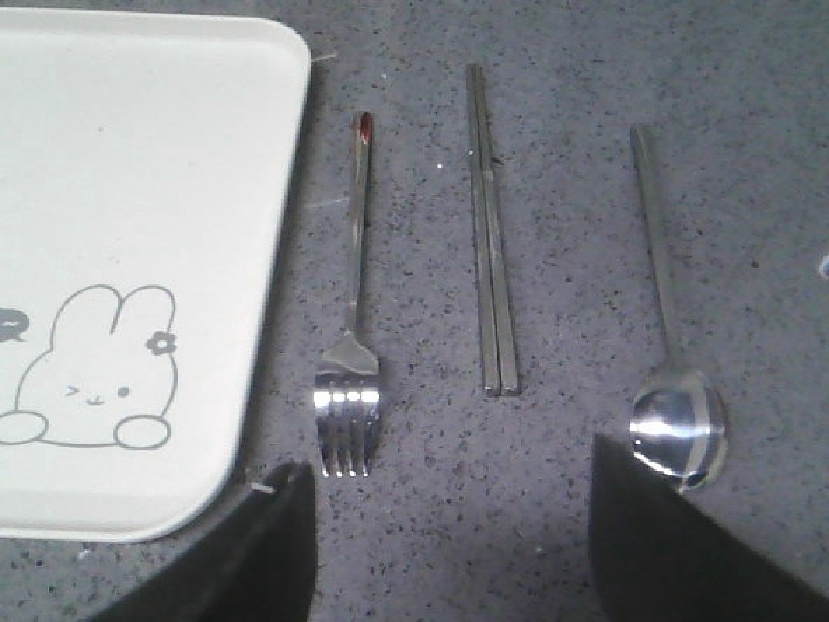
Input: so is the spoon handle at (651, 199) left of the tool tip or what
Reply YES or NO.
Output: NO
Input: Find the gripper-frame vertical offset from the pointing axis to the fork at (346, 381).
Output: down: 4.6 centimetres
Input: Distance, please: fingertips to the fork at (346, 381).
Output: 15.7 centimetres
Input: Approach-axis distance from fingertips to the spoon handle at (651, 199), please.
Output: 22.2 centimetres
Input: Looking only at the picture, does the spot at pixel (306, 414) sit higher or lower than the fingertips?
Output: higher
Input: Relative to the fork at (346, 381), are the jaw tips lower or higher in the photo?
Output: lower
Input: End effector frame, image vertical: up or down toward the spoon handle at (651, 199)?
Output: up
